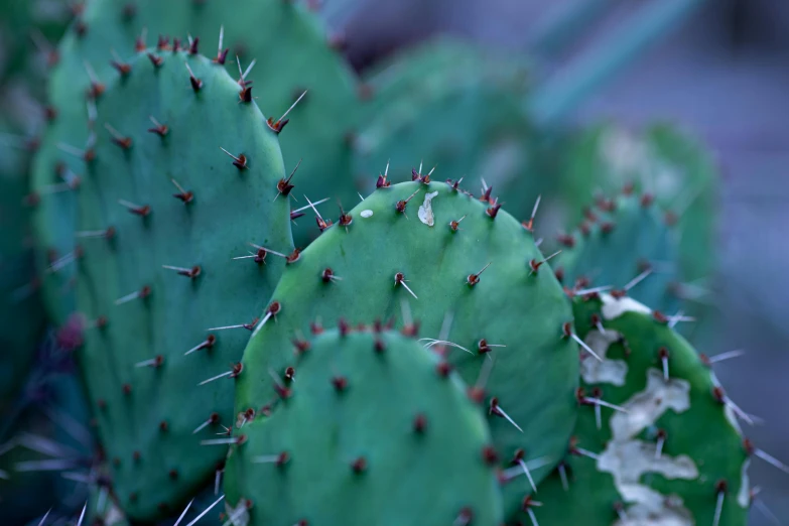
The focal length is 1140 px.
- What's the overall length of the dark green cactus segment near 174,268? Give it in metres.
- 0.190 m.
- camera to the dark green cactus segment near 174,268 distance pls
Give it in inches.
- 17.8 in.
